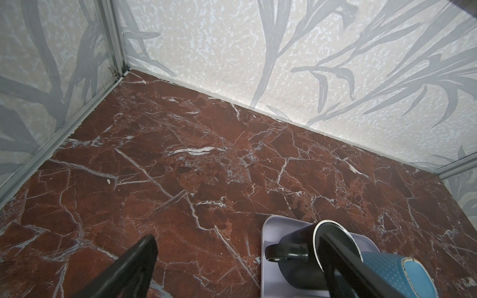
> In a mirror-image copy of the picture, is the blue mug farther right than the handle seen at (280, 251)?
No
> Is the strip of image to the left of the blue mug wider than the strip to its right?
Yes
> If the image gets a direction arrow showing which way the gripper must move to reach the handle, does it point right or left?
Right
